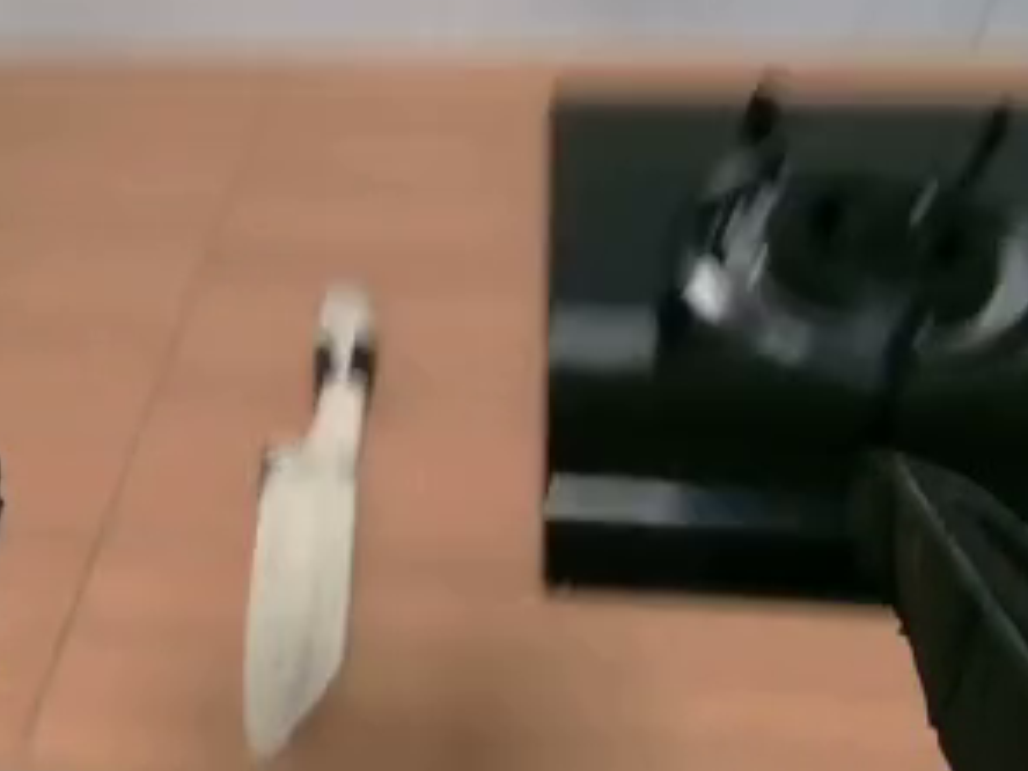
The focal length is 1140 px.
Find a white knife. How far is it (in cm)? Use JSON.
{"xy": [303, 522], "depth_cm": 50.9}
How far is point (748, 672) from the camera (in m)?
0.463
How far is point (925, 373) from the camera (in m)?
0.559
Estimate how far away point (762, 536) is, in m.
0.509
